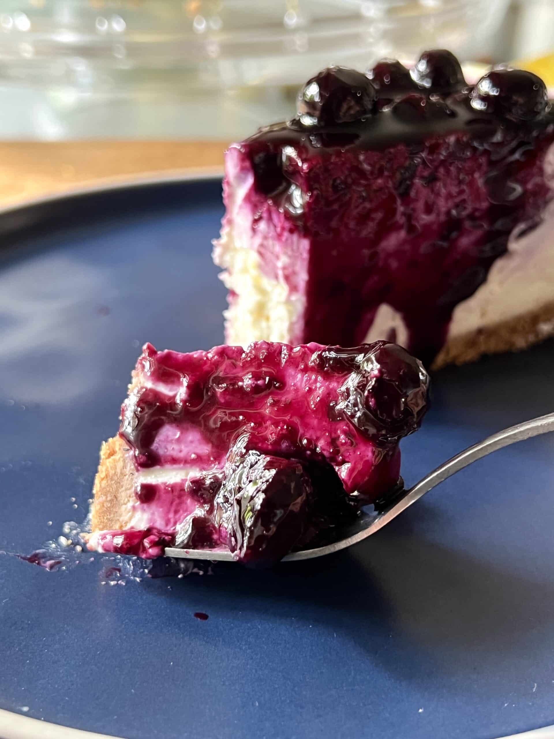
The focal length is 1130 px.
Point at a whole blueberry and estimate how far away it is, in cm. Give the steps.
Position in the image: (263, 505)
Endpoints: (261, 566), (263, 455)
Apparent size = sqrt((263 - 261)**2 + (566 - 455)**2) = 111 px
Physical size ~ 1.3 cm
Distance = focal length * physical size / apparent size = 1130 * 1.3 / 111 = 13.2 cm
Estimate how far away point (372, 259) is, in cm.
17.5
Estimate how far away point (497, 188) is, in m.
0.18
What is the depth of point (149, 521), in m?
0.14
